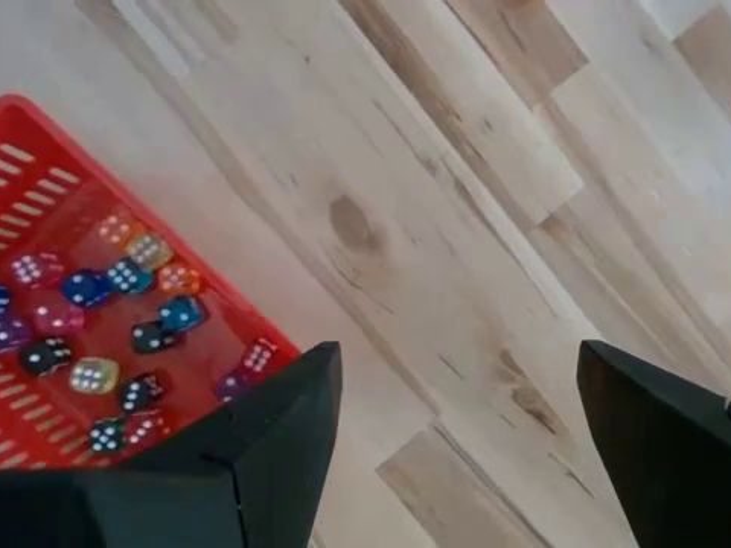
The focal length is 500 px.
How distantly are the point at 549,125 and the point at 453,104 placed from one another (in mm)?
52

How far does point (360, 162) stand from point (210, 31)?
0.318ft

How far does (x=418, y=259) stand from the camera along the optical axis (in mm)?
248

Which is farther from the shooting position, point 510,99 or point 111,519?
point 510,99

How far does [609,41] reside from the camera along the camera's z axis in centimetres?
25.1

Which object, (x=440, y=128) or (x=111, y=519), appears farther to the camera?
(x=440, y=128)

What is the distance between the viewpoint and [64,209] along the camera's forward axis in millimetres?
245

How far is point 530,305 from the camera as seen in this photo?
0.247 meters

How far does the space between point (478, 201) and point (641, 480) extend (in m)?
0.187

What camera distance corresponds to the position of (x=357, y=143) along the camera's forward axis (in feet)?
0.820

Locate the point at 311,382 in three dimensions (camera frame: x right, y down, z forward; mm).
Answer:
(-9, 18, 85)

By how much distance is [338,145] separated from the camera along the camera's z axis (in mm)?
250

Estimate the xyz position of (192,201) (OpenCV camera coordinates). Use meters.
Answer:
(-0.082, -0.035, 0.249)

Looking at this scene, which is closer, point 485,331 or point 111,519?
point 111,519

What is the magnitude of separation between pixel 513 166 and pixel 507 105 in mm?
32

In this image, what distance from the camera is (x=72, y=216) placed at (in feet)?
0.803

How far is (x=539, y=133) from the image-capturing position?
0.820 ft

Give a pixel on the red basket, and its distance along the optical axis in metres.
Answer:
(15,198), 0.226 metres
